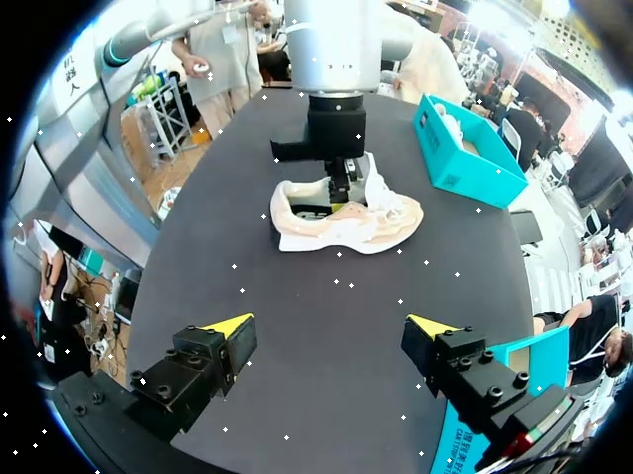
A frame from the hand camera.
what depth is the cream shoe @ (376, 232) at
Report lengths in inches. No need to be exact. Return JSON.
{"answer_in": 14}
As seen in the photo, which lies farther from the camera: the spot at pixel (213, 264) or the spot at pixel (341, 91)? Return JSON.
{"answer": "spot at pixel (213, 264)"}
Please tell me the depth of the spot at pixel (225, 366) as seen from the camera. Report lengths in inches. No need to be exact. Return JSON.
{"answer_in": 3}
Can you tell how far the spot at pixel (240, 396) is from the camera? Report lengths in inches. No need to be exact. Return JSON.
{"answer_in": 10}
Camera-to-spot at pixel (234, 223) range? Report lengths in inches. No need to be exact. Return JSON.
{"answer_in": 15}
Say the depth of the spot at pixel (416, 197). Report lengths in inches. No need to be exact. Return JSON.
{"answer_in": 18}
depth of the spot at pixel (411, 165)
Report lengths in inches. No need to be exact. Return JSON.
{"answer_in": 21}
